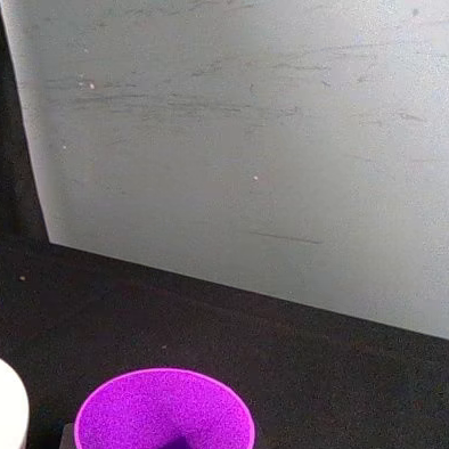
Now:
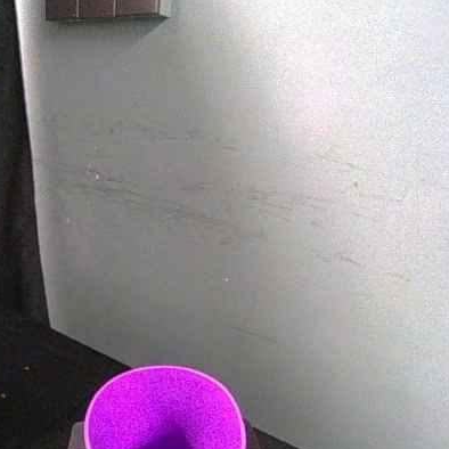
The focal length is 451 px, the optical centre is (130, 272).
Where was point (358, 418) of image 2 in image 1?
[434, 321]
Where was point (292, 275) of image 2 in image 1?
[338, 153]
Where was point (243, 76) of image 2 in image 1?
out of view
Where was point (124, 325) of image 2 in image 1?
[140, 259]
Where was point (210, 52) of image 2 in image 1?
out of view
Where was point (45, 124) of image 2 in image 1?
[26, 37]
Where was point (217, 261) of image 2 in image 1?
[242, 157]
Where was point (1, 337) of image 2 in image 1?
out of view
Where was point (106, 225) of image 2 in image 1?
[108, 142]
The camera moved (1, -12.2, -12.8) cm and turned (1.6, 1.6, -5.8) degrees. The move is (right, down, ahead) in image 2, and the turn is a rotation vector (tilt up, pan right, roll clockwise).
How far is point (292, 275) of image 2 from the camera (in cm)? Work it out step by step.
Match in image 1: (338, 153)
Lens distortion: small
Without the rotation = (338, 153) rotated by (-1.6, -1.6, 5.8) degrees = (332, 188)
Shift in y = 188 − 275 = -87 px
Pixels from centre = 188 − 272 = -84 px
Depth = (focal length × move down − pixels from centre × move ahead) / shift = (451 × (-12.2) − (-84) × (-12.8)) / (-87) = (-5502.2 − 1075.2) / (-87) = -6577.4 / (-87) = 75.6 cm
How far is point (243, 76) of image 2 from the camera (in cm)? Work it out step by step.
Match in image 1: out of view, so can't triangulate
Depth ≈ 71.3 cm
